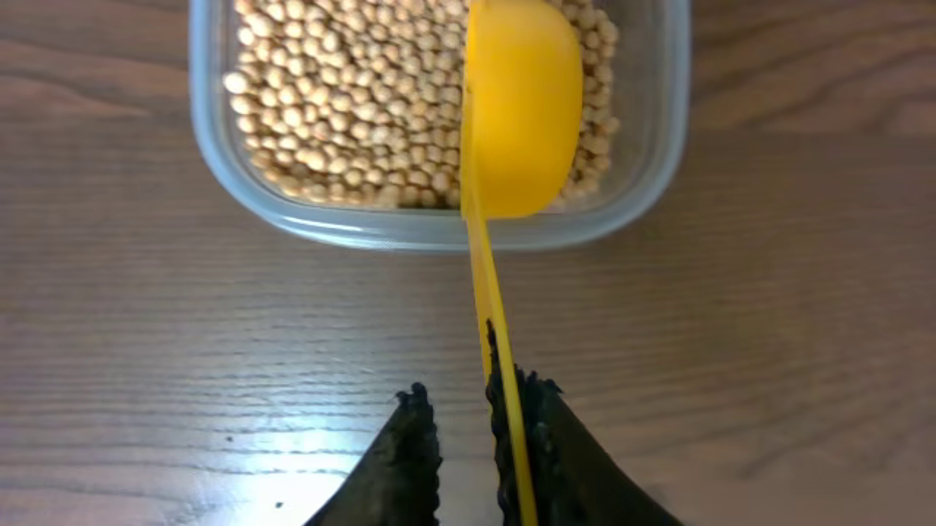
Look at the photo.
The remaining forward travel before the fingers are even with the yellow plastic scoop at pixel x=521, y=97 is 8 cm.
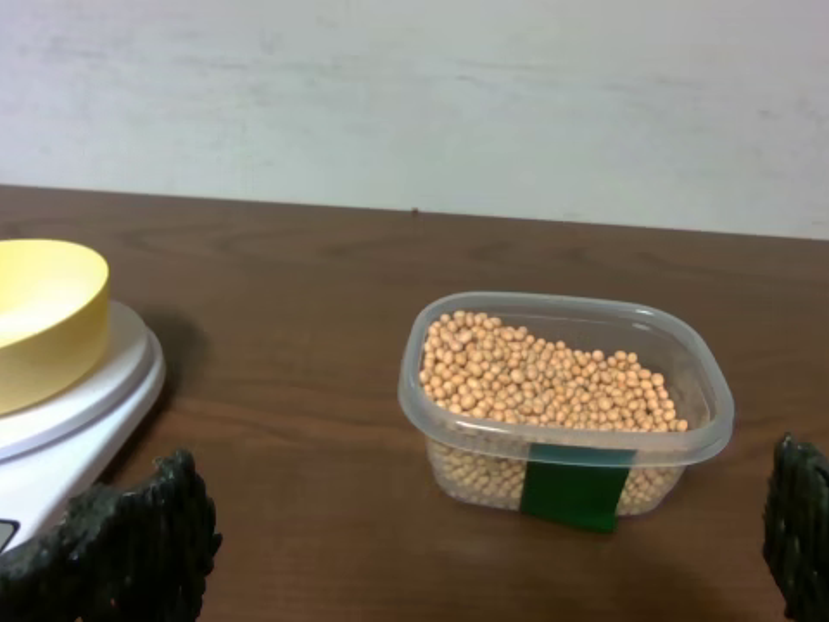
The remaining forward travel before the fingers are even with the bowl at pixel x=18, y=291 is 22 cm.
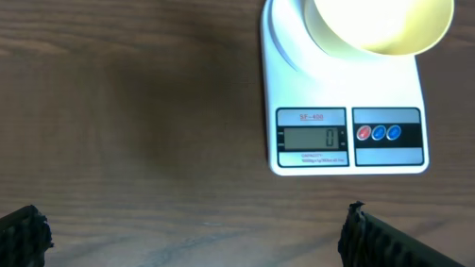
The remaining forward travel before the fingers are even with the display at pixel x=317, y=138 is 18 cm.
